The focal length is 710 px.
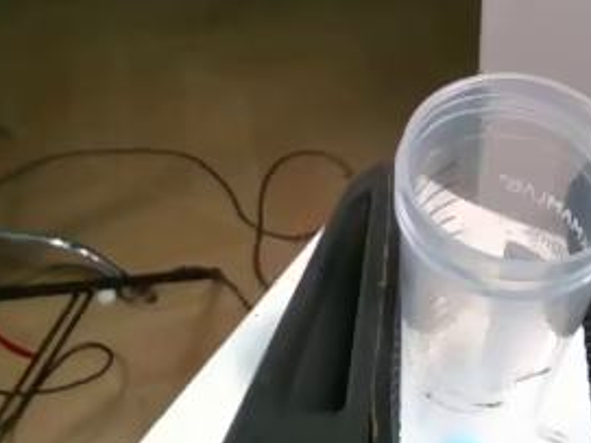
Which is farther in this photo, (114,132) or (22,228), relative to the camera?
(114,132)

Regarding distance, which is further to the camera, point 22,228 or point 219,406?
point 22,228

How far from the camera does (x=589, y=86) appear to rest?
3.866 ft

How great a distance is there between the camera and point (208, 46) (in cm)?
216.6

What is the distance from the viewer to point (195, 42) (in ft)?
7.168

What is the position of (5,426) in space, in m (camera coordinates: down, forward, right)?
(0.351, 1.307, -0.488)

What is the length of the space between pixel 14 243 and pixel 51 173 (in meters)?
0.391

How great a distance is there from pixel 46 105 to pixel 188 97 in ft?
1.290

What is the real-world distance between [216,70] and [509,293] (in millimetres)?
2046

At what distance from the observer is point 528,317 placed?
94 mm

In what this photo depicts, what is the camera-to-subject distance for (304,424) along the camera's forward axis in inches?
3.09

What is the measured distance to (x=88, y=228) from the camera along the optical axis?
1.724 metres

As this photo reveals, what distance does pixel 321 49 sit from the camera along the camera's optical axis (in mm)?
2075

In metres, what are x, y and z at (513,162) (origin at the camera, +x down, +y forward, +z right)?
(-0.009, 0.108, 0.034)

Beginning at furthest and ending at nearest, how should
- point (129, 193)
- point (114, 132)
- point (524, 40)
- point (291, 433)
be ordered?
point (114, 132), point (129, 193), point (524, 40), point (291, 433)

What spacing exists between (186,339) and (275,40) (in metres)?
1.056

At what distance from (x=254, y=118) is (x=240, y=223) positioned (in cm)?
37.0

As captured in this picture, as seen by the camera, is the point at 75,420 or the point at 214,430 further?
the point at 75,420

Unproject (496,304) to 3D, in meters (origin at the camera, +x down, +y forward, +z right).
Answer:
(0.011, 0.093, 0.027)

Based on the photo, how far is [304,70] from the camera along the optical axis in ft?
6.603

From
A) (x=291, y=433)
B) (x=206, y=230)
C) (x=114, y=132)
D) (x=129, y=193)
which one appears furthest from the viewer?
(x=114, y=132)

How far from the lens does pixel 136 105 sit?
2022mm

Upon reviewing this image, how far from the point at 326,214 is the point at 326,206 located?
26mm
